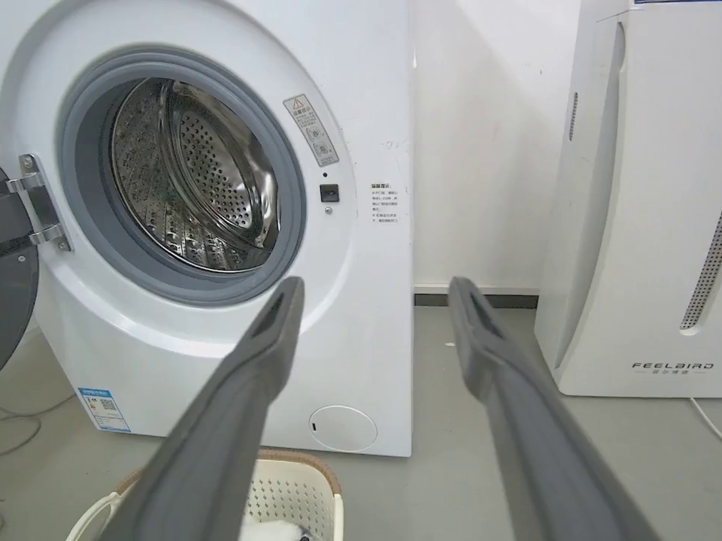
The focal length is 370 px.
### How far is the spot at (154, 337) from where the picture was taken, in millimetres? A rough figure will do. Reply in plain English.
Maybe 583 millimetres.

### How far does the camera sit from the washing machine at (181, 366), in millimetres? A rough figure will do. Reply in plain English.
593 millimetres from the camera.

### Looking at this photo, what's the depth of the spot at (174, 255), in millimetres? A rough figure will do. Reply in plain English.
Roughly 622 millimetres from the viewpoint.

